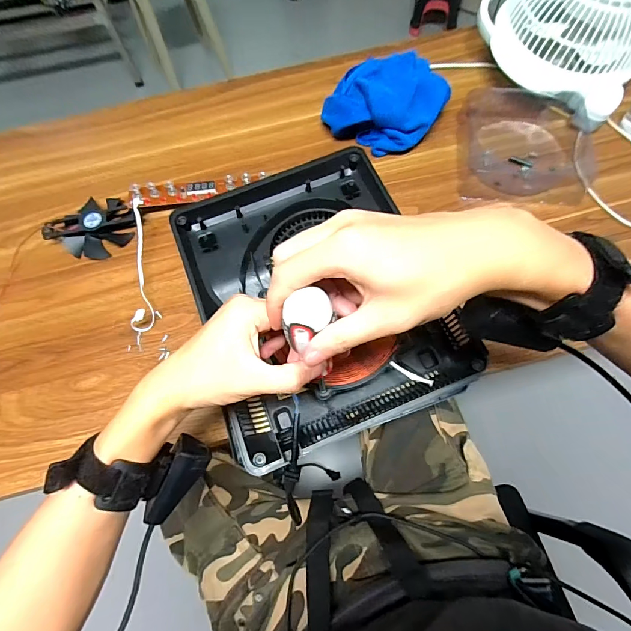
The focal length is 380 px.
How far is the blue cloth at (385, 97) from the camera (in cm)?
56.9
